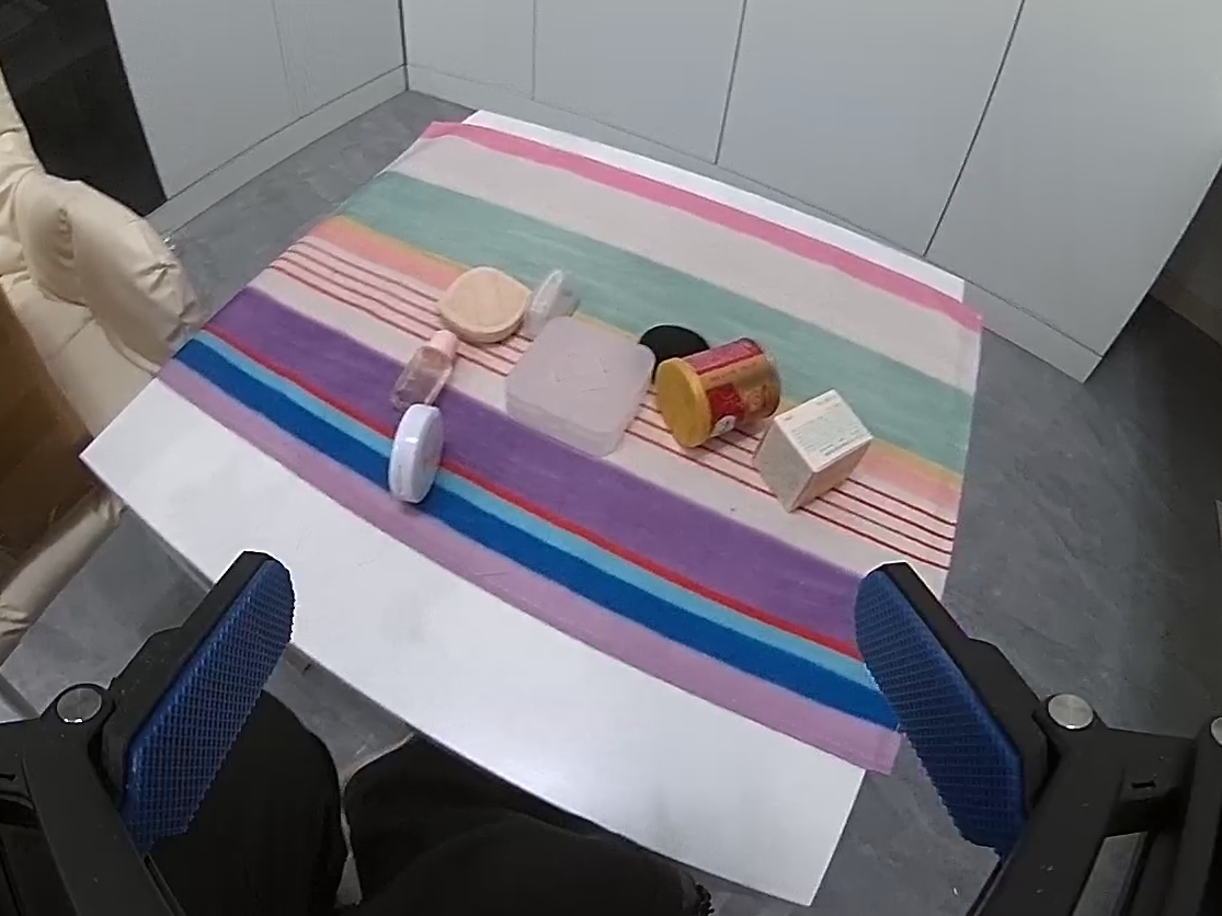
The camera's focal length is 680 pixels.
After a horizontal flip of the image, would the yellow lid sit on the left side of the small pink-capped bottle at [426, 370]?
yes
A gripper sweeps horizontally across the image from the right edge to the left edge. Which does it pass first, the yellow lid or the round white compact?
the yellow lid
